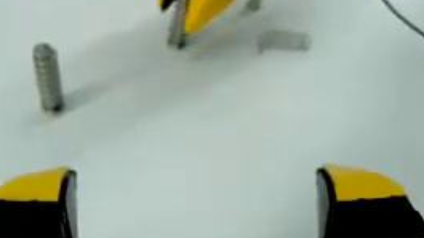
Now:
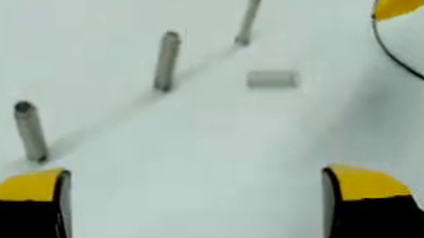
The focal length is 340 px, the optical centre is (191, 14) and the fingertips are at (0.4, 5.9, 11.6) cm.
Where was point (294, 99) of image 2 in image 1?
[305, 62]
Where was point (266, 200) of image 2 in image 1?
[273, 169]
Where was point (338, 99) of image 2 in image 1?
[348, 61]
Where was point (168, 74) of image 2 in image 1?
[183, 32]
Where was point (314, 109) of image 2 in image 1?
[324, 71]
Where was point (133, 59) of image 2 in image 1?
[147, 21]
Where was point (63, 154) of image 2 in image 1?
[78, 104]
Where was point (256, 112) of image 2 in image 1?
[268, 75]
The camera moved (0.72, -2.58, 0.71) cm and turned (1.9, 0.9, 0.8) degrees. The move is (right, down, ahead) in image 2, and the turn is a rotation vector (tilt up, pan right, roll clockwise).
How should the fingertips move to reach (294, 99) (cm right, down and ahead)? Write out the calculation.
Same point in image 1: (305, 62)
Lens distortion: too large to triangulate
Estimated depth ~ 30.4 cm
Right of the camera ~ 9.7 cm
Down from the camera ~ 8.1 cm
Offset = (right, down, depth) - fingertips = (9.7, 8.1, 30.4) - (0.4, 5.9, 11.6) = (9.3, 2.2, 18.8) cm
Between the fingers? no
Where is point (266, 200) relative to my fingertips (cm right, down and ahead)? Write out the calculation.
Same point in image 1: (273, 169)
Lens distortion: too large to triangulate
Estimated depth ~ 21.4 cm
Right of the camera ~ 5.4 cm
Down from the camera ~ 13.4 cm
Offset = (right, down, depth) - fingertips = (5.4, 13.4, 21.4) - (0.4, 5.9, 11.6) = (5.0, 7.5, 9.8) cm
Between the fingers? no
